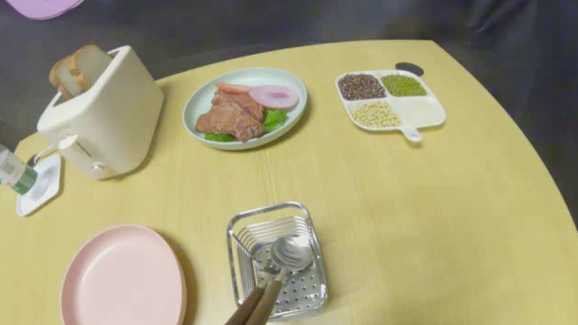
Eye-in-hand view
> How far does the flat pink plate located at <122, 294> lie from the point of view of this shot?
0.310 meters.
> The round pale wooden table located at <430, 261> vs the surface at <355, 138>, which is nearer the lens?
The round pale wooden table located at <430, 261>.
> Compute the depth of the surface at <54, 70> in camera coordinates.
0.352 meters.
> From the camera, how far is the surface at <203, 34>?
0.654 meters.
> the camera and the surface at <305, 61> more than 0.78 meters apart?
No.
